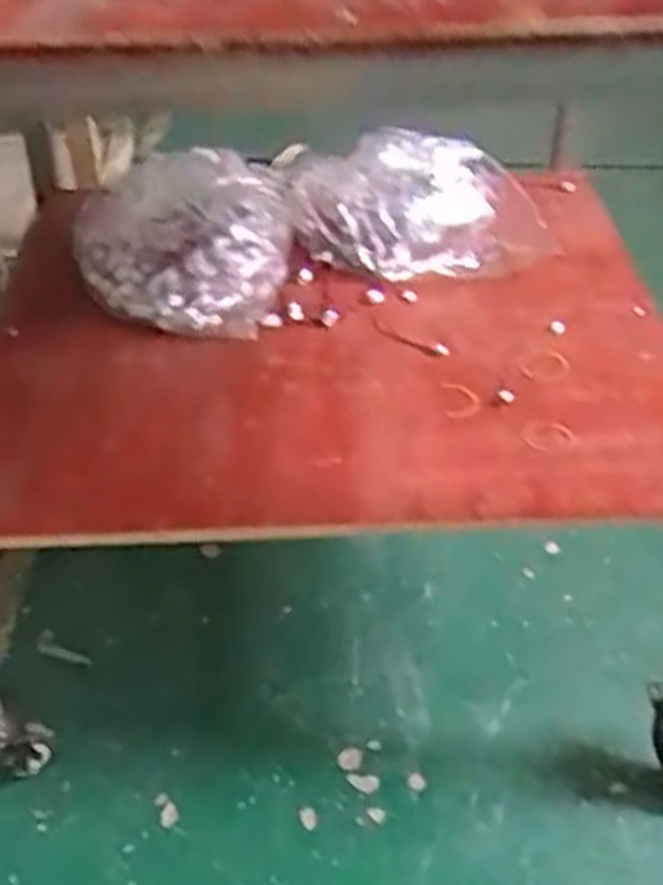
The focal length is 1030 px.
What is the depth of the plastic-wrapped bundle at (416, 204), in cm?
125.2
